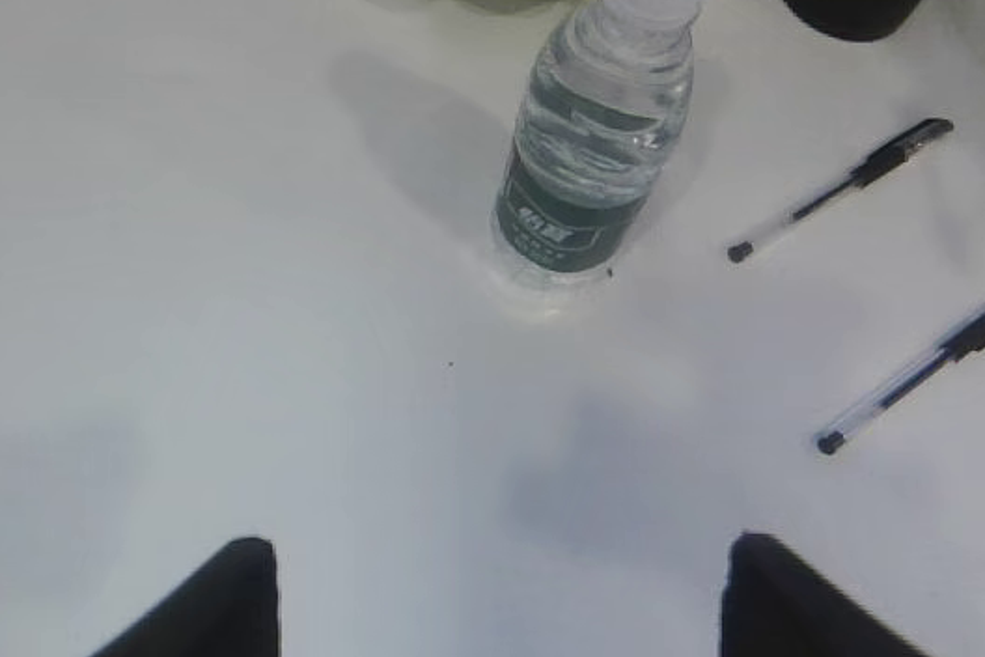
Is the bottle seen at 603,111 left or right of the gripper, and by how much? 36 mm right
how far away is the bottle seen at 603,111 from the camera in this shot 308 mm
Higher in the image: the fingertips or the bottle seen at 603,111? the bottle seen at 603,111
